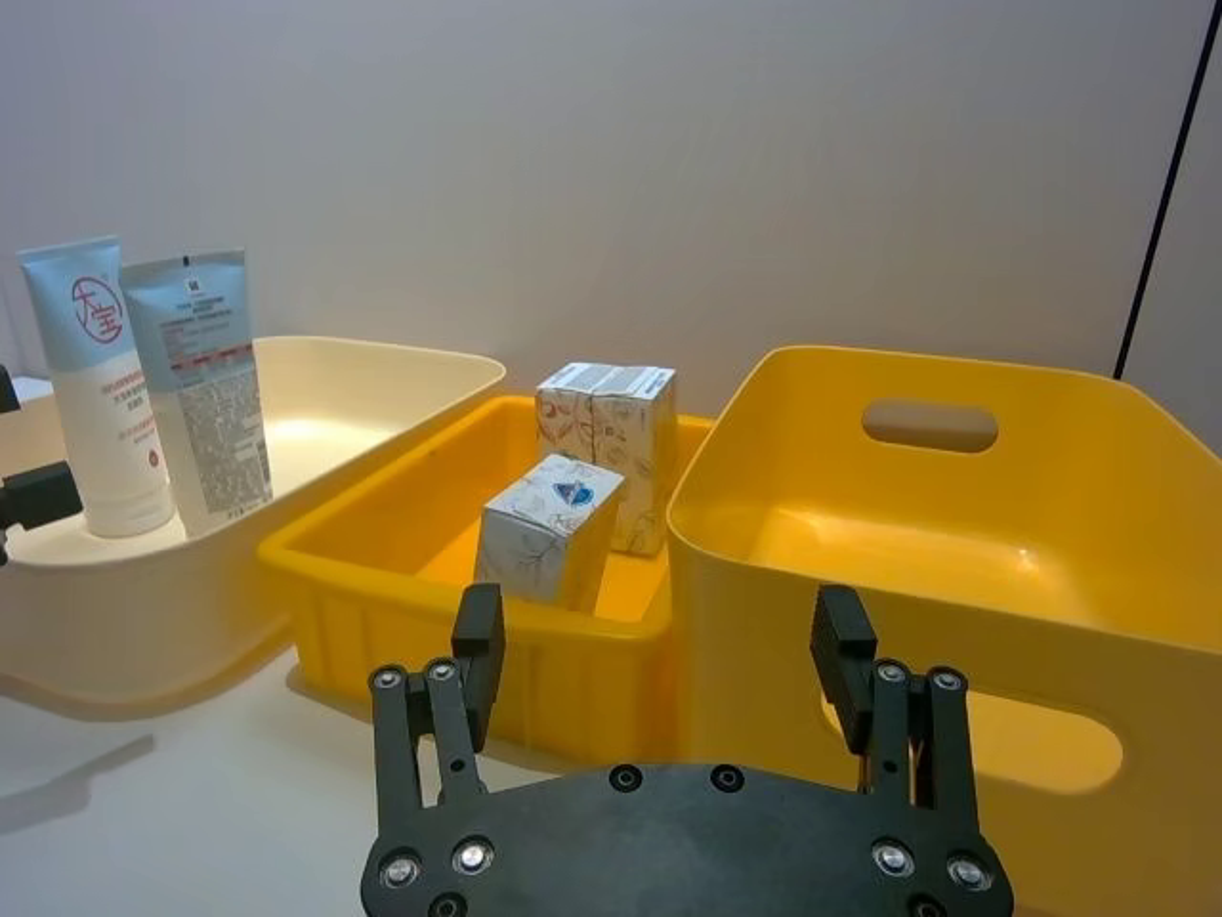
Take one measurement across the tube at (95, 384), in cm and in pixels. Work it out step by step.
Real span ≈ 17.3 cm
Edges: (67, 246), (127, 534)
Span in the image = √((127 - 67)² + (534 - 246)²) = 294 px
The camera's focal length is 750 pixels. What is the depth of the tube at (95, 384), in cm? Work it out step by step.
Distance from the camera = focal length × real span / span in the image = 750 × 17.3 / 294 = 44.1 cm
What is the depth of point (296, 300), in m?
0.632
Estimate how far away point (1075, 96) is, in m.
0.398
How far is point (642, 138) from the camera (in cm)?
48.6
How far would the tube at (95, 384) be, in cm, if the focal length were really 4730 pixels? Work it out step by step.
Distance from the camera = focal length × real span / span in the image = 4730 × 17.3 / 294 = 278.3 cm
